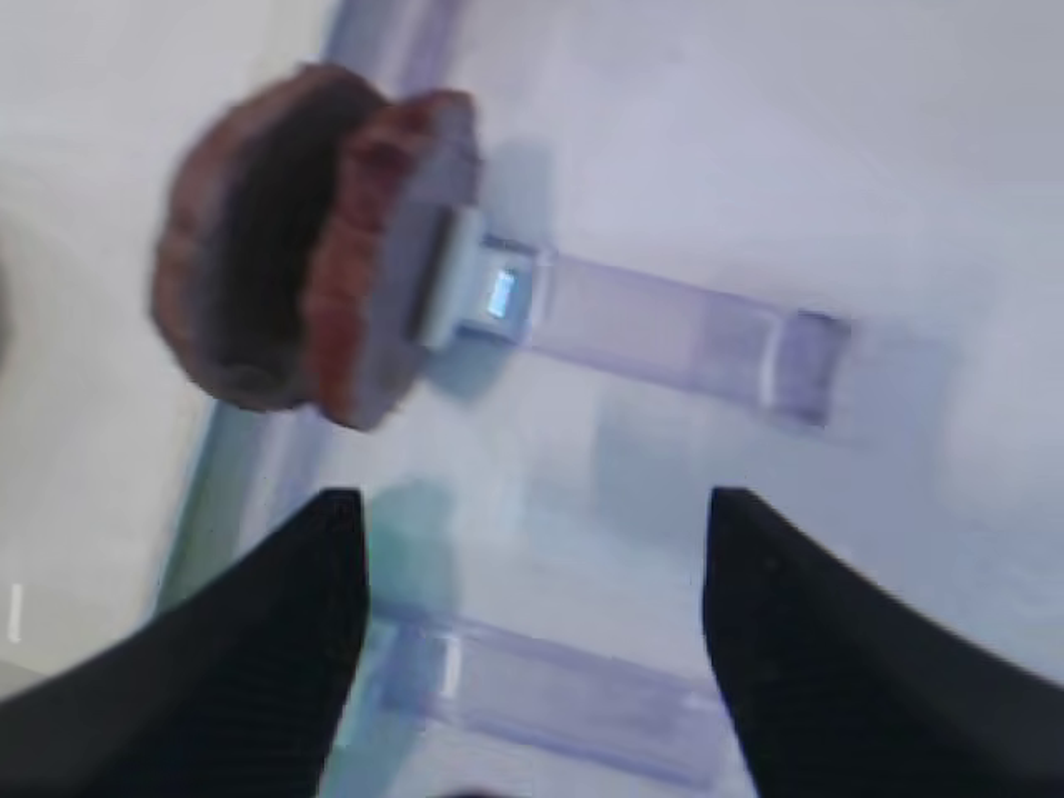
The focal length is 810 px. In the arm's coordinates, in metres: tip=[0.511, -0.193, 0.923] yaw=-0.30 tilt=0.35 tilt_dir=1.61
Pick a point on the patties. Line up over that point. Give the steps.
Patties: at (318, 256)
Where the gripper would land: (582, 430)
Gap right in the image ≈ -0.050 m
Gap up in the image ≈ 0.047 m
Image right, in the arm's axes = (cos(yaw), sin(yaw)) = (cos(-0.30), sin(-0.30)) = (0.955, -0.296)
Image up, in the arm's axes = (-sin(yaw), cos(yaw)) = (0.296, 0.955)
Move = gap right × image right + gap up × image up = -0.050 × (0.955, -0.296) + 0.047 × (0.296, 0.955) = (-0.034, 0.060) m
Goal = tip + move = (0.511, -0.193) + (-0.034, 0.060) = (0.477, -0.133) m
Distance to move = √((-0.034)² + 0.060²) = 0.069 m
Lined up to begin with (within 0.02 m)? 0.069 ≥ 0.02, so no
